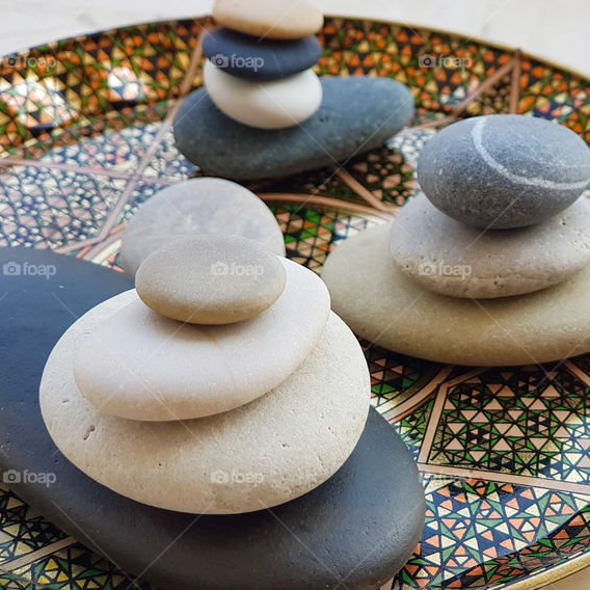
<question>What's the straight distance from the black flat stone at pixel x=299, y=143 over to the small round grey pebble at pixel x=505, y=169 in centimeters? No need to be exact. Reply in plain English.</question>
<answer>Measured in 3D, the distance from the black flat stone at pixel x=299, y=143 to the small round grey pebble at pixel x=505, y=169 is 11 cm.</answer>
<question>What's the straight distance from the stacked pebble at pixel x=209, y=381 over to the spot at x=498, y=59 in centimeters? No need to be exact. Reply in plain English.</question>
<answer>Measured in 3D, the distance from the stacked pebble at pixel x=209, y=381 to the spot at x=498, y=59 is 23 cm.</answer>
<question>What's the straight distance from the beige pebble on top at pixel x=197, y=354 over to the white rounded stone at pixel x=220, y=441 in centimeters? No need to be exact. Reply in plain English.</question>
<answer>Measured in 3D, the distance from the beige pebble on top at pixel x=197, y=354 to the white rounded stone at pixel x=220, y=441 is 2 cm.</answer>
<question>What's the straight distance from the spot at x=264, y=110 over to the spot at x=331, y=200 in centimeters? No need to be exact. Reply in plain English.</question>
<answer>Measured in 3D, the distance from the spot at x=264, y=110 to the spot at x=331, y=200 is 4 cm.</answer>
